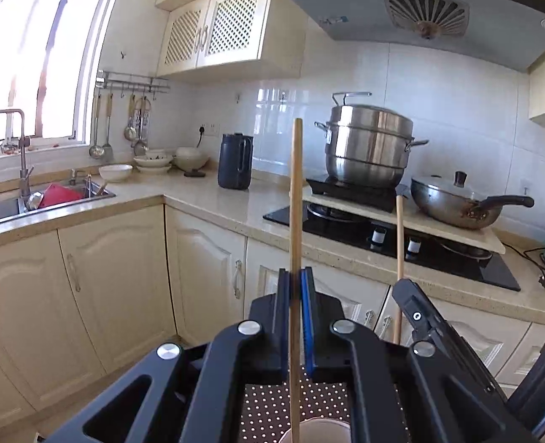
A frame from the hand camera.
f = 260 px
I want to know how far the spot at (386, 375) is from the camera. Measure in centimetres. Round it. About 6 centimetres.
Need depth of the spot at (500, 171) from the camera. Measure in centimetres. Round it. About 73 centimetres.
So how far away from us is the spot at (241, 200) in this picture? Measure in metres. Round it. About 0.93 metres.
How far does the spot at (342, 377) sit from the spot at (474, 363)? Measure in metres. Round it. About 0.10 metres.
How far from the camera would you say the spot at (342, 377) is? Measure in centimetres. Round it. About 7 centimetres.
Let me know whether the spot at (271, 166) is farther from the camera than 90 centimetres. Yes.
